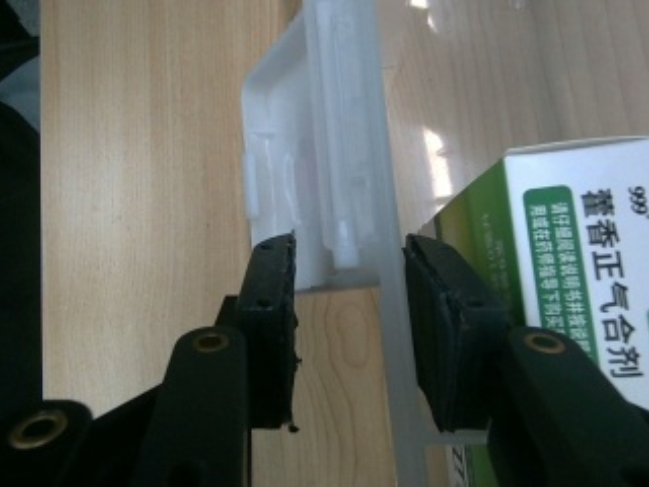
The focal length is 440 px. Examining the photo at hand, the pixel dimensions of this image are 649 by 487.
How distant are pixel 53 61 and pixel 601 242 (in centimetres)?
22.6

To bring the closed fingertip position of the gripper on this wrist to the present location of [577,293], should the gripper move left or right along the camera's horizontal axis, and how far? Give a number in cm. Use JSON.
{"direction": "right", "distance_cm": 4.0}

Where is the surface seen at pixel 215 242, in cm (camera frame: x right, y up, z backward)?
(-4.5, 0.0, -18.3)

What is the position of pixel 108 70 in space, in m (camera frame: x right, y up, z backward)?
(-0.098, 0.079, -0.196)

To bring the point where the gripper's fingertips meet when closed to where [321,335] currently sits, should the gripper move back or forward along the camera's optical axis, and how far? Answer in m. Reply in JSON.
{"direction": "forward", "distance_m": 0.063}

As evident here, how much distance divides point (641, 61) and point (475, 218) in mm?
154

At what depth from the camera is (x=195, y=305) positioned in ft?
0.591

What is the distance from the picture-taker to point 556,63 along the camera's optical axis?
183 millimetres

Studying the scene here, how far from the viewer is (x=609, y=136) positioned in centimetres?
18.1

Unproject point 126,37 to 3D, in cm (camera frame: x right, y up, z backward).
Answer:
(-9.0, 9.4, -19.7)

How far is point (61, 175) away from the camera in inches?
7.50

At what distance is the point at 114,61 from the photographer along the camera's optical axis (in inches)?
7.73

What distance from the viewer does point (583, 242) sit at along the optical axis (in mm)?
82

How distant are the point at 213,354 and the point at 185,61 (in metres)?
0.167

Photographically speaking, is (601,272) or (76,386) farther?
(76,386)

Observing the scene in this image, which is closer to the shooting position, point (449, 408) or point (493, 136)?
point (449, 408)

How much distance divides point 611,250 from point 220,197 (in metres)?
0.144

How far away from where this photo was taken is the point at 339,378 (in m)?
0.173

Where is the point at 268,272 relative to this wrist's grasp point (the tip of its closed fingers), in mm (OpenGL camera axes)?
(-16, 1, 26)

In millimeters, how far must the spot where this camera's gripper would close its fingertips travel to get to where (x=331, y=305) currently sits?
67

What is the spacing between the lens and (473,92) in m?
0.184

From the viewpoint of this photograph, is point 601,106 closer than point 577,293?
No

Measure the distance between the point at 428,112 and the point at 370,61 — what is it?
4.47 inches

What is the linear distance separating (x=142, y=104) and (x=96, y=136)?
0.025 m

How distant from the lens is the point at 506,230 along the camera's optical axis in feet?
0.284
